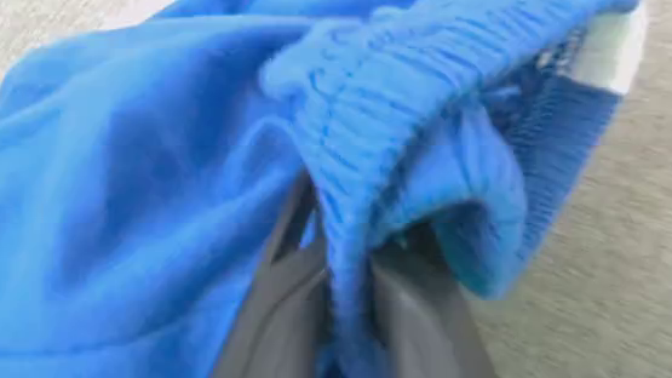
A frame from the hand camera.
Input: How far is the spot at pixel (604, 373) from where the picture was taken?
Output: around 15.2 cm
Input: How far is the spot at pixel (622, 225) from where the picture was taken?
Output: around 16.3 cm
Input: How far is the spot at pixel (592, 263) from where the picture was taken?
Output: around 16.0 cm
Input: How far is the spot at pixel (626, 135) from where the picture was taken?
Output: around 17.2 cm
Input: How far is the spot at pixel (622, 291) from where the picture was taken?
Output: around 15.7 cm
